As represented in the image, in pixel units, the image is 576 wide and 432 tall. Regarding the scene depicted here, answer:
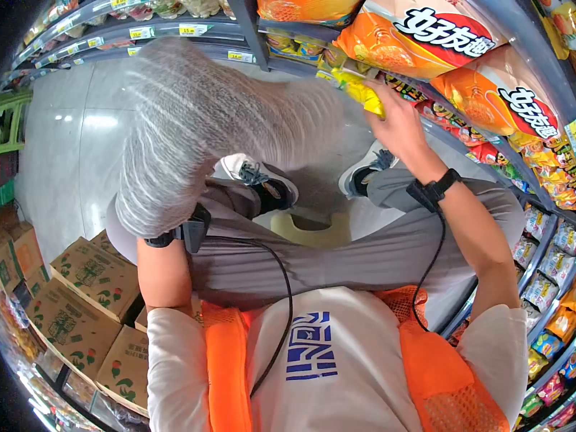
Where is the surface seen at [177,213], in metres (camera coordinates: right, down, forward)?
(-0.095, -0.002, 0.173)

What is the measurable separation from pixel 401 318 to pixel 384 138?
36.0cm

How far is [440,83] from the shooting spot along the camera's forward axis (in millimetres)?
251

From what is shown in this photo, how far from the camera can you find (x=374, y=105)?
31.6 centimetres

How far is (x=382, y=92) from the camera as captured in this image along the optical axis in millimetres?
298

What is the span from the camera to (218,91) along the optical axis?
119 mm

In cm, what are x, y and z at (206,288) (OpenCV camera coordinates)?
(-14.5, 12.7, 35.7)

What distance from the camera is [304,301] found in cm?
32.9

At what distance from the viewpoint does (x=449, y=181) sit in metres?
0.29

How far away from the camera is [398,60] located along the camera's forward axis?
205 millimetres

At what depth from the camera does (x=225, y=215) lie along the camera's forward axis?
421 mm

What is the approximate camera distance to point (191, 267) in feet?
1.16

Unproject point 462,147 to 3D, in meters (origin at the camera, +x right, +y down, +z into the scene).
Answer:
(0.621, -0.253, 0.586)
